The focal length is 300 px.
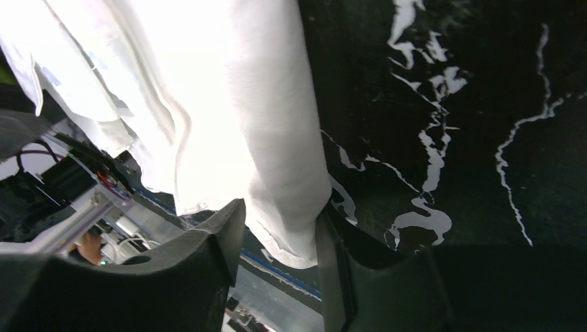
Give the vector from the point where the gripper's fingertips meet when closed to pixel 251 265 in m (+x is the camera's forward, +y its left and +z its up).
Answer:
(0.197, 0.041, -0.094)

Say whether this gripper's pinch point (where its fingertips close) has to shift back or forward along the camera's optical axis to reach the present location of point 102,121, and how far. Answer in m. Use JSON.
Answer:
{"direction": "forward", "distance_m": 0.050}

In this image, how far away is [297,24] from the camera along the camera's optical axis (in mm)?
81

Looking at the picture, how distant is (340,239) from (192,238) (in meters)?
0.045

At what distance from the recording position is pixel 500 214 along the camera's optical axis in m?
0.092

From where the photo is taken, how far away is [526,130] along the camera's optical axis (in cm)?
7.1

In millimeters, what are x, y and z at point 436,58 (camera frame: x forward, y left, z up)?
(71, -34, 26)

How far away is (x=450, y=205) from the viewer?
0.102m

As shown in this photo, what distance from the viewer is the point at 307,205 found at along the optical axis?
12.2 cm

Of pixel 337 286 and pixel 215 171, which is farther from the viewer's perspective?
pixel 215 171

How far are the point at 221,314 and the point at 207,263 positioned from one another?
1.03 inches

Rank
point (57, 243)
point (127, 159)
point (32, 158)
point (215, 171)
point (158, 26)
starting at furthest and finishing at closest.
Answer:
point (57, 243)
point (32, 158)
point (127, 159)
point (215, 171)
point (158, 26)

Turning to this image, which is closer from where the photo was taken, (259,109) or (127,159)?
(259,109)

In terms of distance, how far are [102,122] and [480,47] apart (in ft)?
0.716

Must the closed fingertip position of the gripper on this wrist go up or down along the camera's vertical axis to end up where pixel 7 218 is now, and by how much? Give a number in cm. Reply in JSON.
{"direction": "down", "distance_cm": 4.7}

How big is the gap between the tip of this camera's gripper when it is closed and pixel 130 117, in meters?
0.108

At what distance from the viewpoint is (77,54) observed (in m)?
0.150

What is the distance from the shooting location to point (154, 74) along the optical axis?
12.3cm

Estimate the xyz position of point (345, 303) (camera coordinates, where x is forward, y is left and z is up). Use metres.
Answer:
(0.063, -0.011, -0.029)

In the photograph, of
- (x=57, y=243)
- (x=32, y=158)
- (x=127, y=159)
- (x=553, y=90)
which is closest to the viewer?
(x=553, y=90)

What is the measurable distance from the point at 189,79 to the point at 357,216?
0.094 m

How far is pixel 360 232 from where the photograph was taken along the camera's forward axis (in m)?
0.096

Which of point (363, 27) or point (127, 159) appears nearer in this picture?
point (363, 27)

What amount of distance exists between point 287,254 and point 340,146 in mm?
72

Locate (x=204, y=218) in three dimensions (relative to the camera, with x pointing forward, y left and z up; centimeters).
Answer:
(32.6, 9.7, -5.3)

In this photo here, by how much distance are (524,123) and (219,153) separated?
0.117 meters

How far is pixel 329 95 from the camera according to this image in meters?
0.099
